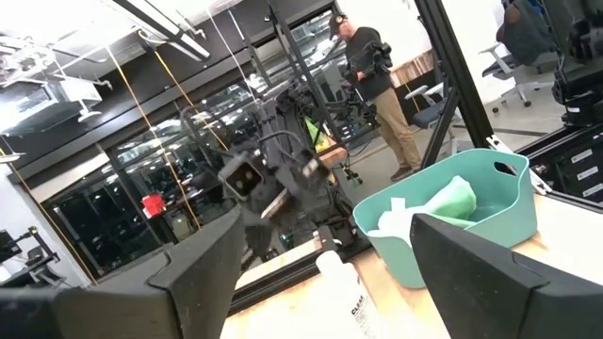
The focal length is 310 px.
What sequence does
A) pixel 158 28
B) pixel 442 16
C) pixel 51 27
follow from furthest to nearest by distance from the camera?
pixel 51 27 → pixel 158 28 → pixel 442 16

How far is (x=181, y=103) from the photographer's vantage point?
414.4 centimetres

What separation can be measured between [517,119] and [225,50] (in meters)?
3.571

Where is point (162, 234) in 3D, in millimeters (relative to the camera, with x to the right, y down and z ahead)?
(-1996, 871, 4306)

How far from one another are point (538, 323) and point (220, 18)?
460.5 cm

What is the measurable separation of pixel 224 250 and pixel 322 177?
1.179 feet

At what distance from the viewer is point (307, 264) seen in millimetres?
717

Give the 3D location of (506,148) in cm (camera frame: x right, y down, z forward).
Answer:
(41.4, -5.0, 61.7)

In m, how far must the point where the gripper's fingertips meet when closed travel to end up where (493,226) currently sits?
0.437

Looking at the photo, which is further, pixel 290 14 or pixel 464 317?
pixel 290 14

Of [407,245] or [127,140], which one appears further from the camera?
[127,140]

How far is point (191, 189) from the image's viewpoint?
4239mm

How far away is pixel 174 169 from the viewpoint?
166.94 inches

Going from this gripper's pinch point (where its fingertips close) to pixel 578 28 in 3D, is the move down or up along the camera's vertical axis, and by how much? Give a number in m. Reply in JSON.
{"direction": "up", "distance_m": 0.305}

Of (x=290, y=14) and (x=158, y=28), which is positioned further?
(x=290, y=14)

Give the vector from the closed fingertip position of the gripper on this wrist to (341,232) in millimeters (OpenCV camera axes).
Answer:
(74, 113, 568)

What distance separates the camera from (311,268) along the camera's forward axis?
27.12 inches

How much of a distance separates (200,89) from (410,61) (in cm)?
288.4

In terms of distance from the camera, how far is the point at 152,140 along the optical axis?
13.700ft

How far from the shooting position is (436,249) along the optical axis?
0.291 feet

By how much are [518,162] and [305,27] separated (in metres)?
4.124

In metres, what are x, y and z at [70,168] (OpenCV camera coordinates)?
(-3.180, -0.061, 4.119)

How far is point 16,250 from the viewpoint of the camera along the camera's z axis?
3.326 metres

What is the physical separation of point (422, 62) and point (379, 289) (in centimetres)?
424.1

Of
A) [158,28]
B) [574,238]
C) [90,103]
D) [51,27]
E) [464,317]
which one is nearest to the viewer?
[464,317]

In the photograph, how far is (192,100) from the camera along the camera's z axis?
4.148 metres

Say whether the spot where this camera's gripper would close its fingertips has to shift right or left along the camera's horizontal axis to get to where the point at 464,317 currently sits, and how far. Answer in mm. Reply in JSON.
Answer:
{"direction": "right", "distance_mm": 31}
